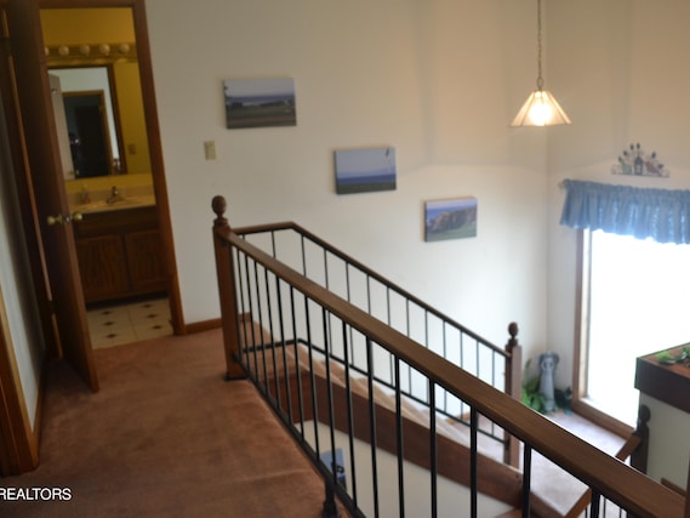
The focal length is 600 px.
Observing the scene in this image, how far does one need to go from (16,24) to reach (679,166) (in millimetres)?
4180

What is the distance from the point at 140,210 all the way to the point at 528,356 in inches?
146

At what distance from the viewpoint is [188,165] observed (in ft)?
12.6

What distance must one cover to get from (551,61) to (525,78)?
1.08ft

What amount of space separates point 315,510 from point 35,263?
7.55ft

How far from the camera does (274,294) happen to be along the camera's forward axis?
4286 mm

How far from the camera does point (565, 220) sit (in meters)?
5.06

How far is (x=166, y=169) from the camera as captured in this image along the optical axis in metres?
3.77

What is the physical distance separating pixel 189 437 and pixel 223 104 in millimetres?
2192

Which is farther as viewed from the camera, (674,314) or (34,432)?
(674,314)

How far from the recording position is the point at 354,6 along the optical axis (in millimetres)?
4109

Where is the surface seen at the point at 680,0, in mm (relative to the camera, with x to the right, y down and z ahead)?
(2259, -1737, 4018)

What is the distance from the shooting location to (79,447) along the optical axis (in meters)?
2.51

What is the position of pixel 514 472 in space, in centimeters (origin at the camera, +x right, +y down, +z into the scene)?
(92, 115, 324)

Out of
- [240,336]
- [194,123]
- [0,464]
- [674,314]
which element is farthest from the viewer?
[674,314]

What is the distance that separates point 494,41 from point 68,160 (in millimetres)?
3698

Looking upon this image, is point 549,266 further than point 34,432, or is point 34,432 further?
point 549,266

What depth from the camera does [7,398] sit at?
2.23m

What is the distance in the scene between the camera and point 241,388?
2.94 meters

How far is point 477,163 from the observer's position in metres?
4.81

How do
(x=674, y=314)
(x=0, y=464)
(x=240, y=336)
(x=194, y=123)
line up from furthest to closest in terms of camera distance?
(x=674, y=314) > (x=194, y=123) > (x=240, y=336) > (x=0, y=464)

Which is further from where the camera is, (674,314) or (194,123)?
(674,314)

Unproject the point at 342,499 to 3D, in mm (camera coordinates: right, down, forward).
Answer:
(-7, 728, 1820)
